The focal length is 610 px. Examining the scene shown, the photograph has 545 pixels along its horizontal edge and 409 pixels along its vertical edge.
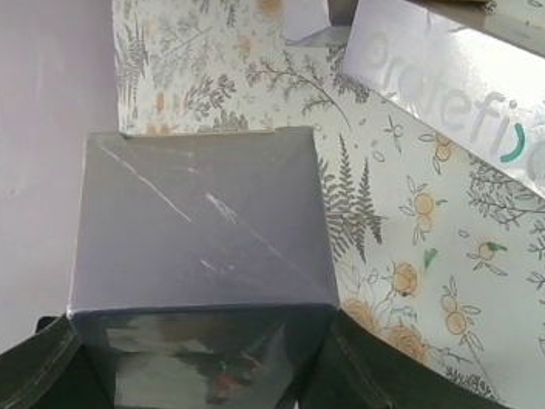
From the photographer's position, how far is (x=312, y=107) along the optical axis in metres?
0.393

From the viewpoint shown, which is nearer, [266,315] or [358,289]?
[266,315]

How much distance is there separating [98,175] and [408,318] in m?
0.259

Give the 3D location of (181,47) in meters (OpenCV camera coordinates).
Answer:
(-0.086, -0.147, 0.565)

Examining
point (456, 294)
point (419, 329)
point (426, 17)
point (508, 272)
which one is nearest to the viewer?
point (426, 17)

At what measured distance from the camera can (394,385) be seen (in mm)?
85

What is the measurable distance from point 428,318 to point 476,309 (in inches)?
1.28

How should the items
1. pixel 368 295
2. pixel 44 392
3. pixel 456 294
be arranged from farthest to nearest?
pixel 368 295 > pixel 456 294 > pixel 44 392

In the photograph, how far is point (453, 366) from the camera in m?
0.310

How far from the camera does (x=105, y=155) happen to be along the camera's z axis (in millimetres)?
109

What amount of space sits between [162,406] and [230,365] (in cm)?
2.9

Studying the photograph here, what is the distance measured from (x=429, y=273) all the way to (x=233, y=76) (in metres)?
0.238

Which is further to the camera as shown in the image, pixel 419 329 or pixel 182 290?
pixel 419 329

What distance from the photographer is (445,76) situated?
9.79 inches

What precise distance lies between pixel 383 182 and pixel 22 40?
0.574 meters

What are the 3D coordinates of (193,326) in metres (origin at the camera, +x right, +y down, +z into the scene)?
(-0.013, 0.020, 0.100)

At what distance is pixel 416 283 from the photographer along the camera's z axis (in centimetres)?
32.8

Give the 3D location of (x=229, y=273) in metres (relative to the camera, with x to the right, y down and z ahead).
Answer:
(-0.007, 0.011, 0.099)

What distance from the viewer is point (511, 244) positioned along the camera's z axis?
275mm

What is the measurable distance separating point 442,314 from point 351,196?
89 millimetres

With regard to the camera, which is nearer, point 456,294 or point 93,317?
point 93,317

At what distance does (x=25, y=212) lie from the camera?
76.3 cm

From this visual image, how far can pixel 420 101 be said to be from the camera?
10.28 inches
